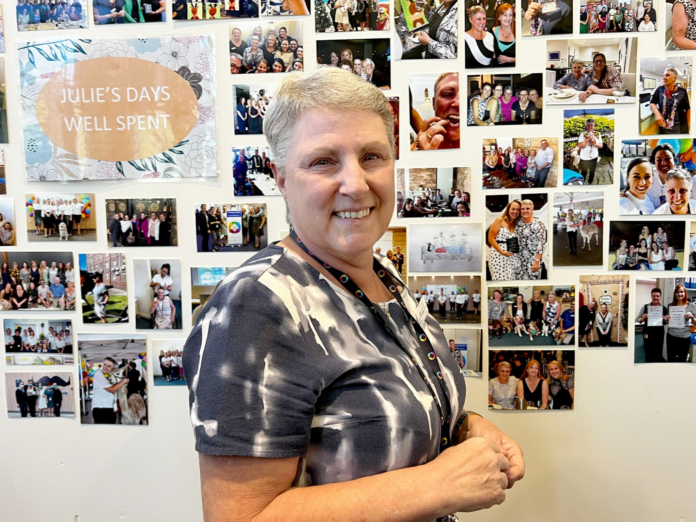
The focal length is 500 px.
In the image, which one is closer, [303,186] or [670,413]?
[303,186]

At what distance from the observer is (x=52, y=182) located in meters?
1.32

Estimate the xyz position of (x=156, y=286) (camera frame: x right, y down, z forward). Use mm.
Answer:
(-502, 68, 1322)

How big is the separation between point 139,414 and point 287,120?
3.17 feet

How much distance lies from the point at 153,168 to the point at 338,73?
2.28 feet

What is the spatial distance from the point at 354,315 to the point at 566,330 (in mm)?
756

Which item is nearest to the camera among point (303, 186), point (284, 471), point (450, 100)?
point (284, 471)

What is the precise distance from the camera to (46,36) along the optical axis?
128 centimetres

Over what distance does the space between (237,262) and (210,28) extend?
59 centimetres

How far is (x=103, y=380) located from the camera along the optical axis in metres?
1.36

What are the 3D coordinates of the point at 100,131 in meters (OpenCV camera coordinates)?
(-0.63, -0.33, 1.29)

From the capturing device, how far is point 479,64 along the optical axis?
48.4 inches

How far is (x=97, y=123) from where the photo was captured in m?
1.29

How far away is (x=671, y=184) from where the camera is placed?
4.08 ft

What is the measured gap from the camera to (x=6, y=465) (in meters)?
1.40

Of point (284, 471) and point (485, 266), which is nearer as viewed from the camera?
point (284, 471)

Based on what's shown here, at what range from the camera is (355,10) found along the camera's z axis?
123 cm

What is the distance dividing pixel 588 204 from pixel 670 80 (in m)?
0.36

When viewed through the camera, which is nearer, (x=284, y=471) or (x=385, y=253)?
(x=284, y=471)

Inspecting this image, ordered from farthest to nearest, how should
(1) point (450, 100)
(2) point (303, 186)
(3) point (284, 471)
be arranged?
1. (1) point (450, 100)
2. (2) point (303, 186)
3. (3) point (284, 471)

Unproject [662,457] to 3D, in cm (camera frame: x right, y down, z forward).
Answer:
(84, 52, 131)

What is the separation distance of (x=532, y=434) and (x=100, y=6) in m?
1.56

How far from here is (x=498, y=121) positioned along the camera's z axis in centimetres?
124
